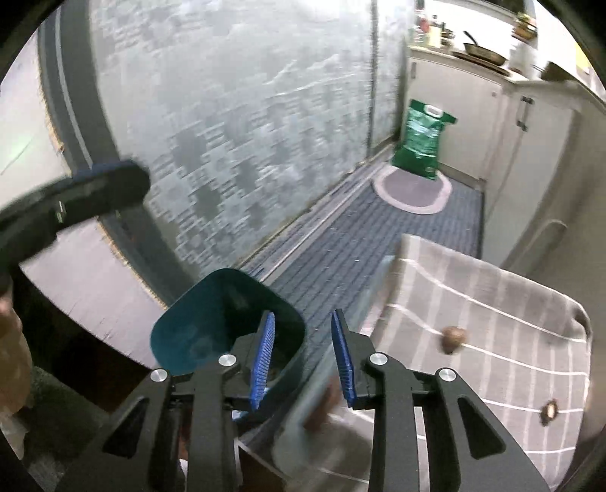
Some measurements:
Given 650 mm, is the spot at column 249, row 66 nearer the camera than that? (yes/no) Yes
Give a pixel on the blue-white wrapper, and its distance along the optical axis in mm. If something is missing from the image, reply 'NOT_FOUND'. NOT_FOUND
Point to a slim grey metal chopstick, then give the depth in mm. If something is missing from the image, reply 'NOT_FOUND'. NOT_FOUND
